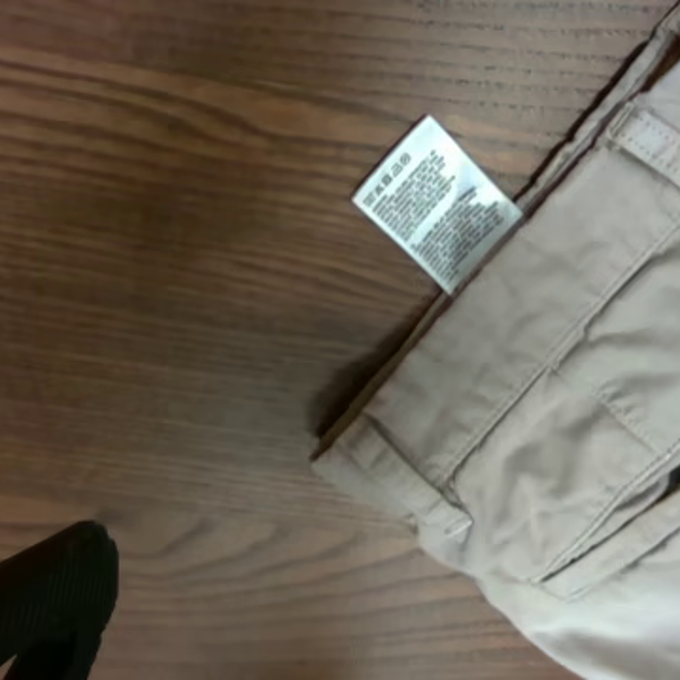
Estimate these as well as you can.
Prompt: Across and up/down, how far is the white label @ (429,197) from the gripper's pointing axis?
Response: Right: 6 mm and up: 26 mm.

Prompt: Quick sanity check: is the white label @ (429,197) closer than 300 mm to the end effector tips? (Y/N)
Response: Y.

